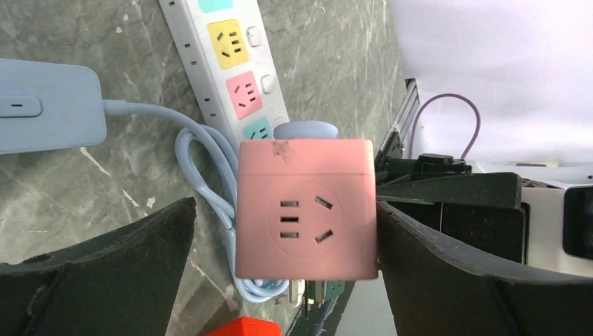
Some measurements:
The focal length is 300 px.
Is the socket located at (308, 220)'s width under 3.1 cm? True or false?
false
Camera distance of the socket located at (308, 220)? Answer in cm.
Depth: 12.0 cm.
